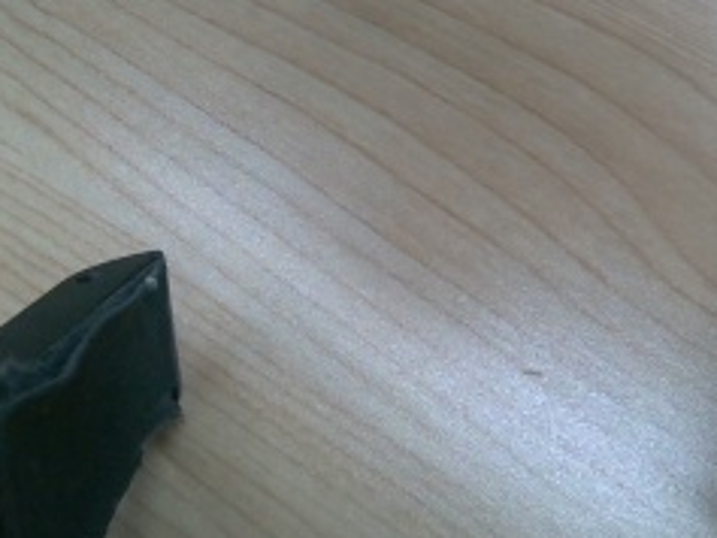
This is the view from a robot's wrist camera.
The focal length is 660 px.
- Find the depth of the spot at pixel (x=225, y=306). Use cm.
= 10.9
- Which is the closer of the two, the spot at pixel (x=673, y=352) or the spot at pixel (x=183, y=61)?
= spot at pixel (x=673, y=352)
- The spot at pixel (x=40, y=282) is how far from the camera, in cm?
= 11.5
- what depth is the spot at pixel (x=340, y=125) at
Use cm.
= 12.1
